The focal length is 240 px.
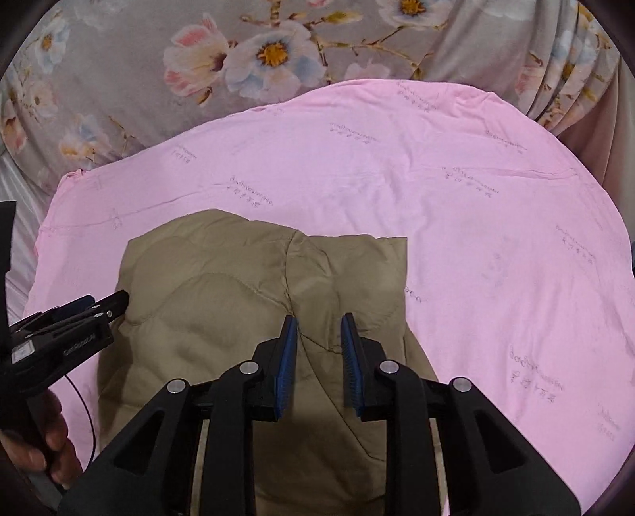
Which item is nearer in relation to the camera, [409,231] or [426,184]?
[409,231]

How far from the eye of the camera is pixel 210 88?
1.393ft

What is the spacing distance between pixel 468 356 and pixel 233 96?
0.644 meters

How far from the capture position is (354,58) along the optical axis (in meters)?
0.391

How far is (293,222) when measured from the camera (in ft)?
0.991

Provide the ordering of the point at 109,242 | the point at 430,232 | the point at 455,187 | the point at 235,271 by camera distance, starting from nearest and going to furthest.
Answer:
the point at 235,271, the point at 430,232, the point at 455,187, the point at 109,242

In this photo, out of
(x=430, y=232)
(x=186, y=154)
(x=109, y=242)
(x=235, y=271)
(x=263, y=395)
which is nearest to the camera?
(x=263, y=395)

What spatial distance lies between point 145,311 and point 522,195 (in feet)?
1.559

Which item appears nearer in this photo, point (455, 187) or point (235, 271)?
point (235, 271)

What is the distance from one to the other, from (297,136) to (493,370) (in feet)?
1.480

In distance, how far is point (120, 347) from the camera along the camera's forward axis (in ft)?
0.426

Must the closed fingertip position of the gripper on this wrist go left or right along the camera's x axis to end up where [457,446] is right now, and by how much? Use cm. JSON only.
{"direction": "right", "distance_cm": 3.8}

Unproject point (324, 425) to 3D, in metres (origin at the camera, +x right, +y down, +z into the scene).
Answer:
(0.003, 0.078, 0.095)

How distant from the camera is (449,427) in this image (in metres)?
0.053

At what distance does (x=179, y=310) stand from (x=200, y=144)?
1.432ft

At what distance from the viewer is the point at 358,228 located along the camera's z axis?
0.282 m

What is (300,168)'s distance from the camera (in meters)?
0.358

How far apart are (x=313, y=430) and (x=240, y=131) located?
50.6cm

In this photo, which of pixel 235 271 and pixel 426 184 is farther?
pixel 426 184

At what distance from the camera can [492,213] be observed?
260mm

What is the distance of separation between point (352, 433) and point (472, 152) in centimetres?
44.6

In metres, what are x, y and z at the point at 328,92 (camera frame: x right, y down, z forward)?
(0.023, -0.369, 0.453)

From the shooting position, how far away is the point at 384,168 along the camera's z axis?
330 millimetres

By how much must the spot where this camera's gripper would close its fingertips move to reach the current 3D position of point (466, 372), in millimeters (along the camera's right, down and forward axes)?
(131, 65, 40)

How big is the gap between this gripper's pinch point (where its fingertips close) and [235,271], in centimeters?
6.3

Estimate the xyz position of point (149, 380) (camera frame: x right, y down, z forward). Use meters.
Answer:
(-0.111, 0.080, 0.117)

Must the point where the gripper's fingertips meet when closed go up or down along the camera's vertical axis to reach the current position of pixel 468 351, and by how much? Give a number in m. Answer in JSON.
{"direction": "down", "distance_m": 0.049}
